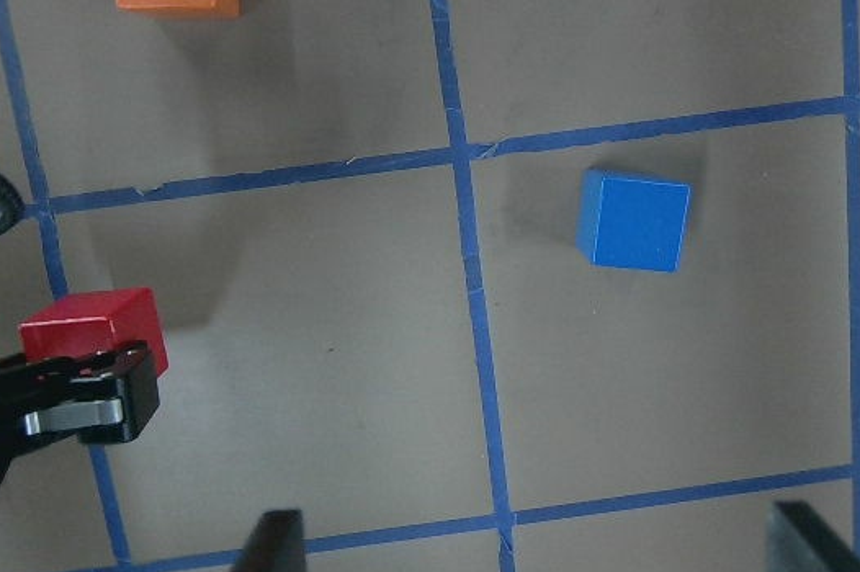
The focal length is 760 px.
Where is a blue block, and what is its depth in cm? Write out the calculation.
Location: (631, 214)
Edge pixels: (627, 267), (637, 176)
Size in pixels = sqrt((637 - 627)^2 + (267 - 176)^2) = 92 px
Real size ≈ 5.0 cm
Distance = focal length * real size / size in pixels = 760 * 5.0 / 92 = 41.3 cm
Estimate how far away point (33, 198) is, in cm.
44.2
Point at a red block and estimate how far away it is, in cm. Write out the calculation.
Location: (87, 322)
Edge pixels: (20, 331), (161, 331)
Size in pixels = 161 - 20 = 141 px
Real size ≈ 6.9 cm
Distance = focal length * real size / size in pixels = 760 * 6.9 / 141 = 37.2 cm
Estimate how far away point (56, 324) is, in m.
0.37
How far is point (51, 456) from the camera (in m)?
0.47
